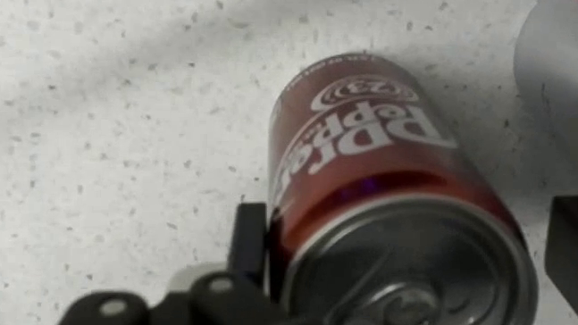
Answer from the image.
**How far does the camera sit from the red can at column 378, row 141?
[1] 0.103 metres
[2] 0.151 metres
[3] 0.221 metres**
[2]

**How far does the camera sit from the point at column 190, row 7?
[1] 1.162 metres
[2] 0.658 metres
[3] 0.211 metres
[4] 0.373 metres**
[3]

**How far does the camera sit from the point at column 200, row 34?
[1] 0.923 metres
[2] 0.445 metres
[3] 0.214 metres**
[3]

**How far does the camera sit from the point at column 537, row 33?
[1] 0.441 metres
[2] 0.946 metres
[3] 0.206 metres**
[3]

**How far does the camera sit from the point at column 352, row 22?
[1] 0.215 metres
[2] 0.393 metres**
[1]

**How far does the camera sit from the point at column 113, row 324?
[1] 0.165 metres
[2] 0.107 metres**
[2]

